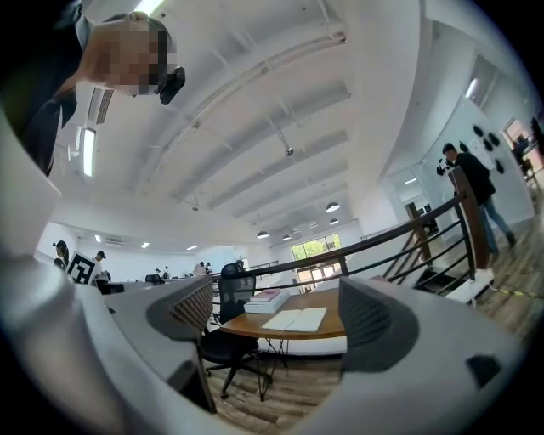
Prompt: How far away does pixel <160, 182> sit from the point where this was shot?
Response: Approximately 2824 mm.

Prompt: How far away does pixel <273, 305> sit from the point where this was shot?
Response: Approximately 742 mm.

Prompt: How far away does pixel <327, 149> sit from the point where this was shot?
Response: Approximately 3330 mm.

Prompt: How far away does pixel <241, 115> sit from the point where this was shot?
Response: Approximately 2110 mm.

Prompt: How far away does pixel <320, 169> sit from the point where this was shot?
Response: Approximately 4221 mm.

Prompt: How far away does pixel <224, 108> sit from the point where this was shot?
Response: Approximately 1850 mm.

